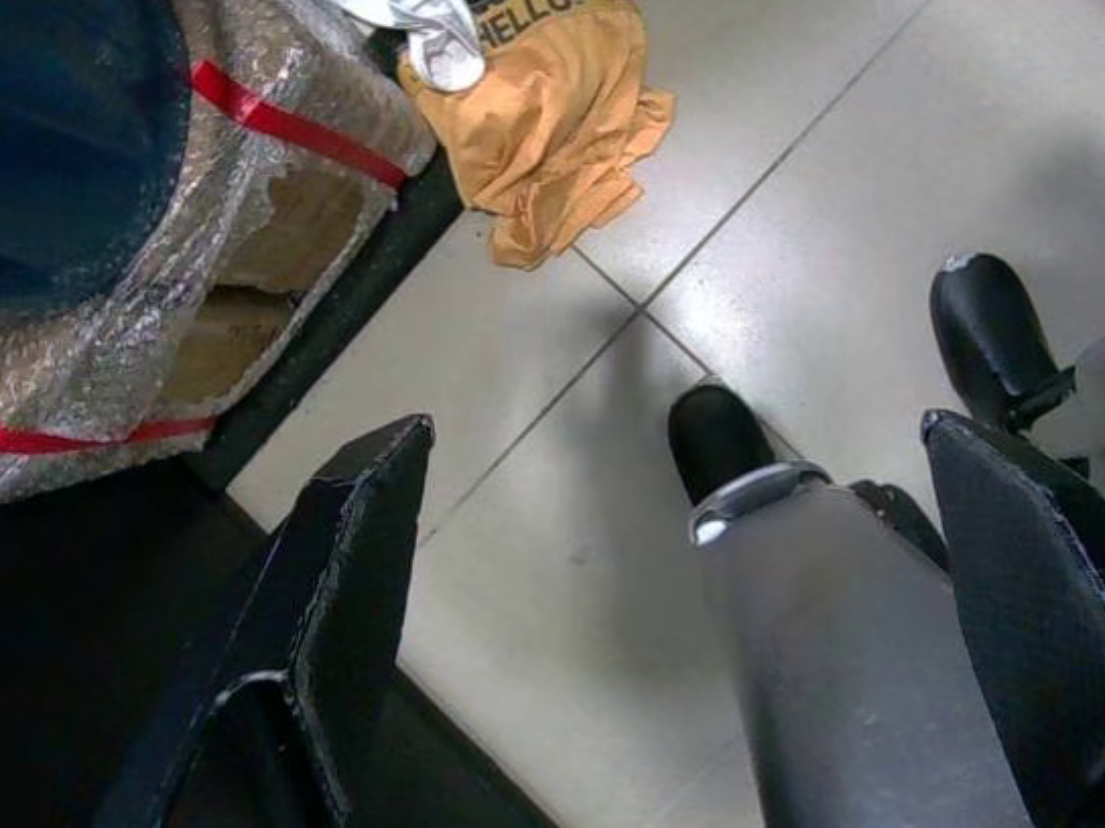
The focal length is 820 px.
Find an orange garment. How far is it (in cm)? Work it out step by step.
Pixel: (547, 136)
Edges: (496, 4), (611, 217)
Span in pixels = √((611 − 496)² + (217 − 4)²) = 242 px
True span ≈ 17.5 cm
Distance from the camera = focal length × true span / span in pixels = 820 × 17.5 / 242 = 59.3 cm
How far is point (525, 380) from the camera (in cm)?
65.1
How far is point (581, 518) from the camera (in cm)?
65.2
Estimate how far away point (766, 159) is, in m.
0.62
